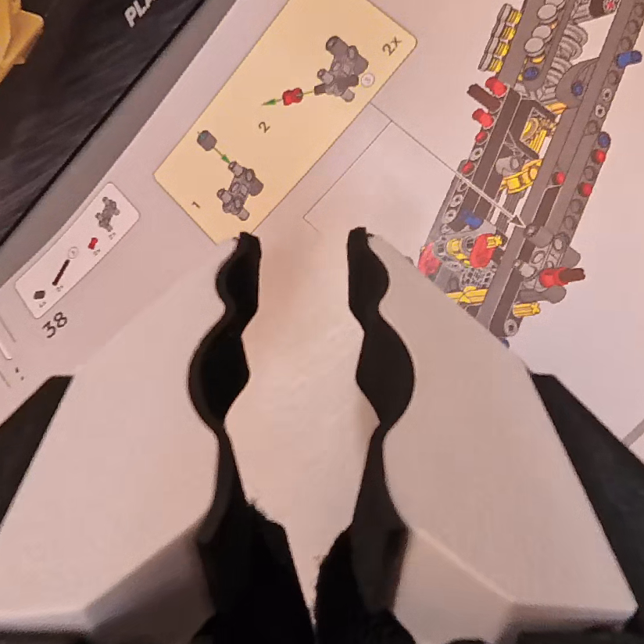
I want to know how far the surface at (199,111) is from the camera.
Approx. 0.221 metres.

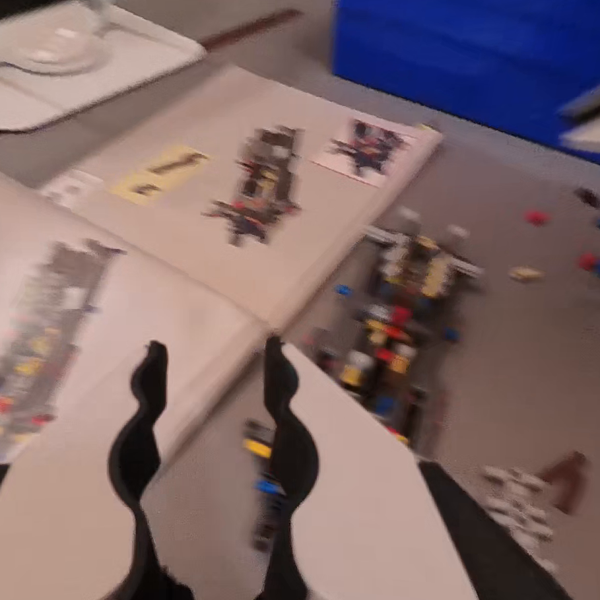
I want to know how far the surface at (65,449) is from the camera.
Approx. 0.089 metres.

